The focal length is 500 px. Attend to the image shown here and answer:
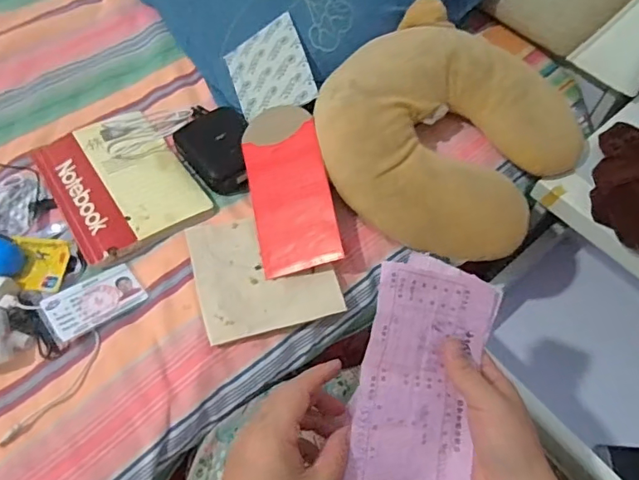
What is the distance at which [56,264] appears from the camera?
19.59 inches

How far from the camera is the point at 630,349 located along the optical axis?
65.1 centimetres

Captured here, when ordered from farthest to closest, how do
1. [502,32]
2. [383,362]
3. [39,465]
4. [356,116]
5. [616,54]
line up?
[502,32]
[616,54]
[356,116]
[39,465]
[383,362]

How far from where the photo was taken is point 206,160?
1.831 feet

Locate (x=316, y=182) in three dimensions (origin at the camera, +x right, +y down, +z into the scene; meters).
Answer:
(-0.003, -0.060, 0.519)

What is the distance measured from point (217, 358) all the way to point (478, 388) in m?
0.243

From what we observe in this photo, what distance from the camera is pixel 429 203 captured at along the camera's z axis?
505 millimetres

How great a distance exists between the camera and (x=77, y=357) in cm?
46.5

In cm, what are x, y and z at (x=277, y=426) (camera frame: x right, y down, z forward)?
(-2.6, 11.4, 30.3)

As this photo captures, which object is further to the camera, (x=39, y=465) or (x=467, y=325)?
(x=39, y=465)

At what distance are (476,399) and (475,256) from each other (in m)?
0.207

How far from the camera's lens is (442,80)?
22.07 inches

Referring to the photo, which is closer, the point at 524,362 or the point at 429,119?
the point at 429,119

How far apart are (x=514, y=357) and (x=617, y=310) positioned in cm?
15.9

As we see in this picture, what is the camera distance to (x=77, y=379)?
45.7 cm

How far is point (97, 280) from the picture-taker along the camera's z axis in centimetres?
49.7

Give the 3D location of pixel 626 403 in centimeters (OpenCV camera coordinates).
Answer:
(39.5, 20.9, 63.7)

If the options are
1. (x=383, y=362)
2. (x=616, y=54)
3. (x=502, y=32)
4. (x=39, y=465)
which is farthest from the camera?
(x=502, y=32)

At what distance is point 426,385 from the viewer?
0.364m

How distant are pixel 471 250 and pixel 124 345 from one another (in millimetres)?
359

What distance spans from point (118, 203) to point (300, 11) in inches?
12.35

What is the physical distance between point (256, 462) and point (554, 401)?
0.480m

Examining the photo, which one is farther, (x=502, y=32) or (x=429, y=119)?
(x=502, y=32)
